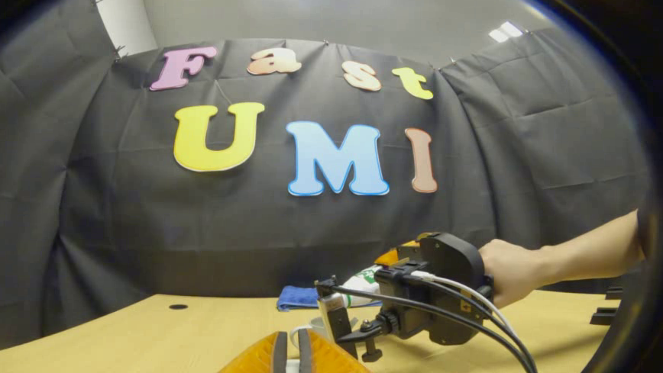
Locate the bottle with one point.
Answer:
(361,282)

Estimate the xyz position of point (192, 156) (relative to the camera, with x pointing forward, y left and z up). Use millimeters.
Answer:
(740, 470, 136)

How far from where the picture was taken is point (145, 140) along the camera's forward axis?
27.74 inches

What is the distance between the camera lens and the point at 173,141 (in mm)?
738

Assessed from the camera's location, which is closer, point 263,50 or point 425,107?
point 263,50

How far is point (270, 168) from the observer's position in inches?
31.84

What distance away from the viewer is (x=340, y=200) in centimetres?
83.6

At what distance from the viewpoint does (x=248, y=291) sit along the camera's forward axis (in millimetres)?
707

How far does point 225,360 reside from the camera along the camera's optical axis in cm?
26.3

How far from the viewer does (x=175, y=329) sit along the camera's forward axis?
0.358 m

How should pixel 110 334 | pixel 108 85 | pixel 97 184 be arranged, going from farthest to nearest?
pixel 108 85 → pixel 97 184 → pixel 110 334

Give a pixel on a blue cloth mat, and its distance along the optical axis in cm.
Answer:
(298, 296), 63.8 cm

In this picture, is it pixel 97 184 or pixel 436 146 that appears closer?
pixel 97 184

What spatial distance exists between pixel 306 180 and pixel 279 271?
362 millimetres

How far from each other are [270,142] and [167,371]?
80.9 cm

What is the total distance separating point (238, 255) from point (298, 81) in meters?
0.838

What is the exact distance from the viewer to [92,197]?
56.6 centimetres

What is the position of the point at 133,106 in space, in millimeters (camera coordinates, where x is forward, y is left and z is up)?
(730, 793, 445)

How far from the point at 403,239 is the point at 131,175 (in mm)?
1034
